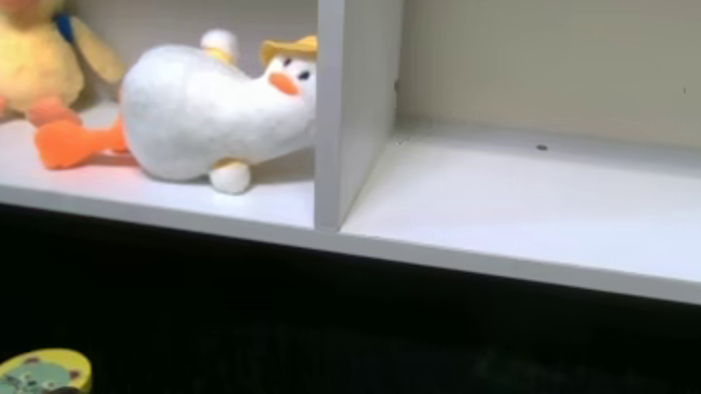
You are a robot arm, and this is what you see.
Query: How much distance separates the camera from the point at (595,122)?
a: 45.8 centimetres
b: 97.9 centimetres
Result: a
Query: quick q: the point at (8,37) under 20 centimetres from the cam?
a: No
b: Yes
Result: a
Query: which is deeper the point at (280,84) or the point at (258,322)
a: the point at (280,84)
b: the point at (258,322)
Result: b
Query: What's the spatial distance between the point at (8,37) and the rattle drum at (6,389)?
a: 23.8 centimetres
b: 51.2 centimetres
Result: a
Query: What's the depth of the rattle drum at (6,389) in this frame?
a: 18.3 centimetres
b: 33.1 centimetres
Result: b
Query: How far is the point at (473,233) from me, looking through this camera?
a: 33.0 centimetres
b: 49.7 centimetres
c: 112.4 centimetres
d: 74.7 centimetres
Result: a
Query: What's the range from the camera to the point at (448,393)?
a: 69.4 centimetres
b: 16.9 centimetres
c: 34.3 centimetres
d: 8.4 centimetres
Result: c
